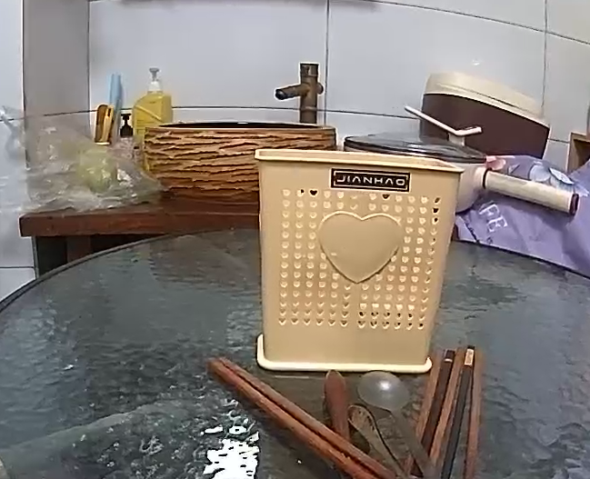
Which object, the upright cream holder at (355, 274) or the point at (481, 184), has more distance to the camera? the point at (481, 184)
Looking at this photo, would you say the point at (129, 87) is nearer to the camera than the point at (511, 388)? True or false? false
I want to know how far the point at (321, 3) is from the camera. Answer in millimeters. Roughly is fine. approximately 1321 mm
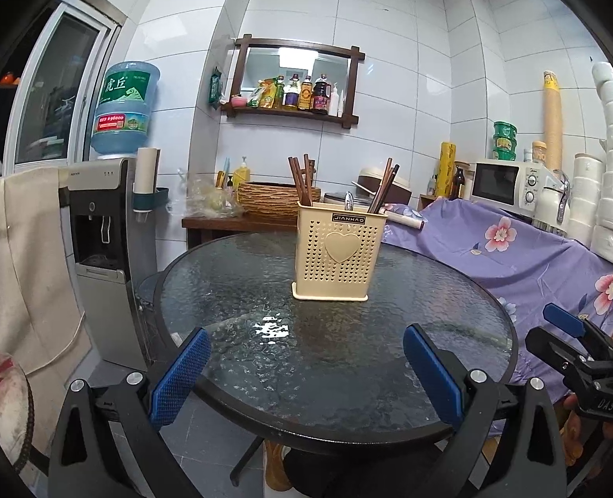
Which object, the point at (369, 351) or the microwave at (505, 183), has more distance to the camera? the microwave at (505, 183)
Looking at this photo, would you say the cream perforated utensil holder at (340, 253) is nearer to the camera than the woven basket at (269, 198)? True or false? true
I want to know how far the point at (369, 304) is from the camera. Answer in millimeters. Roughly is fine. approximately 410 mm
